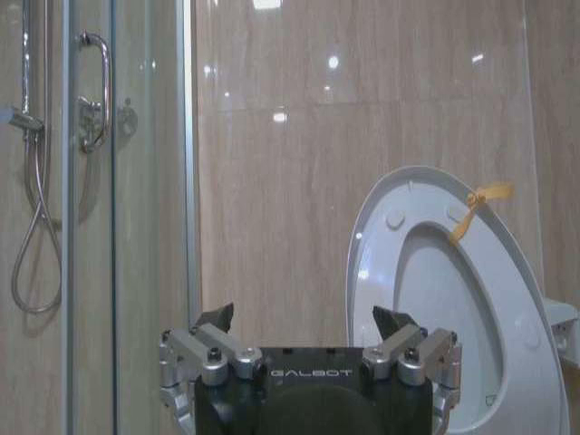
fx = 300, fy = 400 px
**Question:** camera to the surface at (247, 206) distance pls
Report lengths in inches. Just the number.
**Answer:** 36.3

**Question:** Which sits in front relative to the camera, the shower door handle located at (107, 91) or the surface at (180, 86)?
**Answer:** shower door handle located at (107, 91)

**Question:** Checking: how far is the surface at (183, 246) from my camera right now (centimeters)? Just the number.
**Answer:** 87.2

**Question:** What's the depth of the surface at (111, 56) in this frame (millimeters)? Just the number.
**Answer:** 539

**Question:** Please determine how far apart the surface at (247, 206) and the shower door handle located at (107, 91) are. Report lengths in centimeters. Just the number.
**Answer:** 46.2

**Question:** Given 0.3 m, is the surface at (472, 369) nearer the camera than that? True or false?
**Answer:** false

